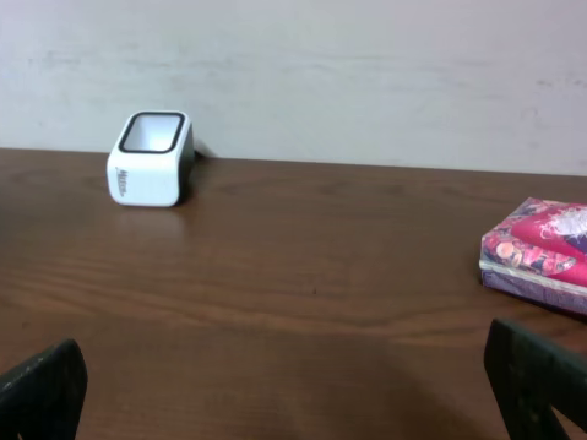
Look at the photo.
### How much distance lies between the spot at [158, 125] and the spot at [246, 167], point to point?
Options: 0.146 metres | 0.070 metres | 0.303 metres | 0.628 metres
0.146 metres

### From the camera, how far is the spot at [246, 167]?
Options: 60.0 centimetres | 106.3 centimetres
60.0 centimetres

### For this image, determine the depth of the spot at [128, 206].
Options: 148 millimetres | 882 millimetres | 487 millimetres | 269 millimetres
487 millimetres

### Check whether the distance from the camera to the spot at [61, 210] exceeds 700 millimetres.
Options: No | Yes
No

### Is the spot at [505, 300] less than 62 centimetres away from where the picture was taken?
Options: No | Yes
Yes

